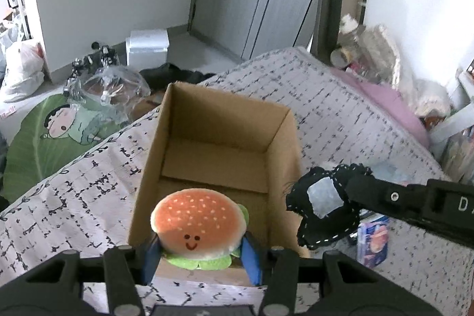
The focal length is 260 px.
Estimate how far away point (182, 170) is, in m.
0.329
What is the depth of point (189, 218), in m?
0.118
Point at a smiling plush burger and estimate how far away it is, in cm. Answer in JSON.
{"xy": [196, 223], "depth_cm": 11.7}
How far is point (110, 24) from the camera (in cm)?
107.0
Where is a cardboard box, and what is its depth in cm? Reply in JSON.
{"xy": [235, 146], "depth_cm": 36.1}
